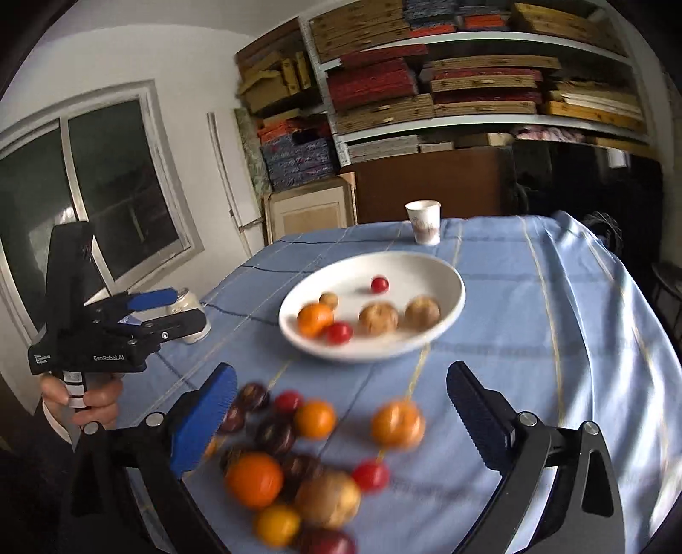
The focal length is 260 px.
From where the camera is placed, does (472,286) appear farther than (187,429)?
Yes

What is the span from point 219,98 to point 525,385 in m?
2.005

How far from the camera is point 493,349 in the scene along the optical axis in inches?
10.11

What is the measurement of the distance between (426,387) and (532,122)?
1.373 metres

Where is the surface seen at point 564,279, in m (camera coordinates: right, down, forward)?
(0.335, -0.017, 0.292)

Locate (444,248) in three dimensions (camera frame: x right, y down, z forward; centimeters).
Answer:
(20.9, -8.7, 50.5)

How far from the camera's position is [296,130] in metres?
1.516

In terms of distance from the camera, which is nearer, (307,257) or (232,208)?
(307,257)

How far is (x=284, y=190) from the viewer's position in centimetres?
171.7

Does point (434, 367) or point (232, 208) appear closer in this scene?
point (434, 367)

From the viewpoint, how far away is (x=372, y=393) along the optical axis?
25.5cm

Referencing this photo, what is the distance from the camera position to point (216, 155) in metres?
1.349

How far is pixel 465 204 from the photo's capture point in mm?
1178

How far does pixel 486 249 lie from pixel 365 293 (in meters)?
0.263

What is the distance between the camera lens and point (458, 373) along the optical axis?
0.319 feet

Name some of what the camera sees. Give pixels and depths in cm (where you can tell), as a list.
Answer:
- paper cup (423, 222): 51.1 cm
- white can (195, 335)
- white plate (354, 273): 46.2 cm

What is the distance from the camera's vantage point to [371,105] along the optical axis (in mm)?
1123

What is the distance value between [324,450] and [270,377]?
0.130 meters
